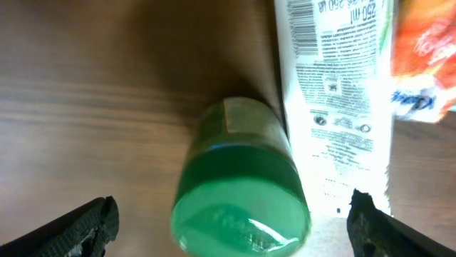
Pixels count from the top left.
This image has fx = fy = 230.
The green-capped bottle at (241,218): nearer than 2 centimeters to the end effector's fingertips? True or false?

True.

